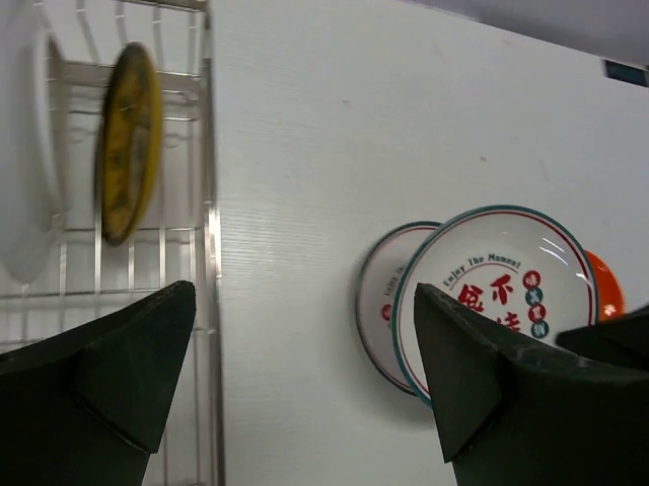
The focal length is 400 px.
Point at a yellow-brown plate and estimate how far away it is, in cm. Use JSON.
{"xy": [127, 142], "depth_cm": 33.7}
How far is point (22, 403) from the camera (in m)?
0.064
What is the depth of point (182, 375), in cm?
36.9
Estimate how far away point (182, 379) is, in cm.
36.8
